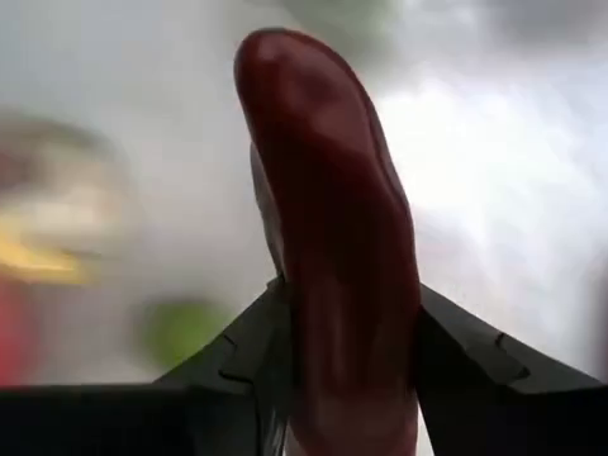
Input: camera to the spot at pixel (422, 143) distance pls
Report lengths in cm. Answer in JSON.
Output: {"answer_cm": 21.9}
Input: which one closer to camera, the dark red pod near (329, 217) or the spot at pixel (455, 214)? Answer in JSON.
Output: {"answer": "dark red pod near (329, 217)"}
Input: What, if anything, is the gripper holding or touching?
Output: The gripper is holding a smooth, elongated, dark red object with a rounded end.
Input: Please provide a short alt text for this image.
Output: A close-up view of a glossy, dark red, elongated object between black gripper fingers, against a pale, blurred background.
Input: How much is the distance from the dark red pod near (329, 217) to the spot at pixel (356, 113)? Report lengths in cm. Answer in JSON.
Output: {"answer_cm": 2.1}
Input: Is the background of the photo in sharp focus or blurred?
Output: Heavily blurred
